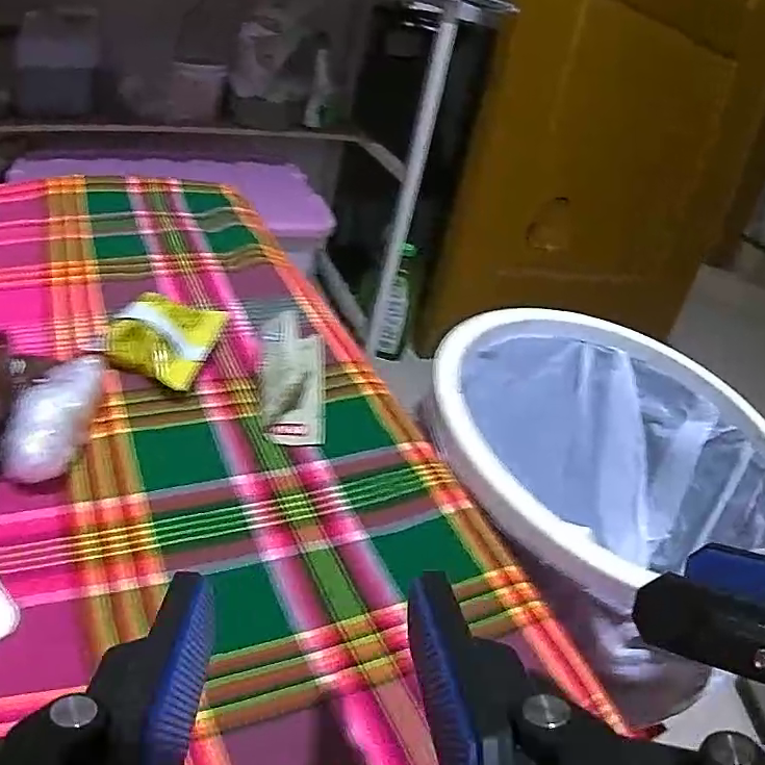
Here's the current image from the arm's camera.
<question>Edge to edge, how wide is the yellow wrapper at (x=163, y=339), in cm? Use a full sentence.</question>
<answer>The width of the yellow wrapper at (x=163, y=339) is 4.7 cm.</answer>
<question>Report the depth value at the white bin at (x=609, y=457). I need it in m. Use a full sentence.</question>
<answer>The estimated depth of the white bin at (x=609, y=457) from the camera is 0.430 m.</answer>
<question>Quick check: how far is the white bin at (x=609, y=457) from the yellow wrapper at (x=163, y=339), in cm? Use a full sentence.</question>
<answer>The real-world distance between the white bin at (x=609, y=457) and the yellow wrapper at (x=163, y=339) is approximately 32.5 cm.</answer>
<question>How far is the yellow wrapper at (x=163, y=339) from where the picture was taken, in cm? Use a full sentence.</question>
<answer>The distance from the camera to the yellow wrapper at (x=163, y=339) is 27.7 cm.</answer>
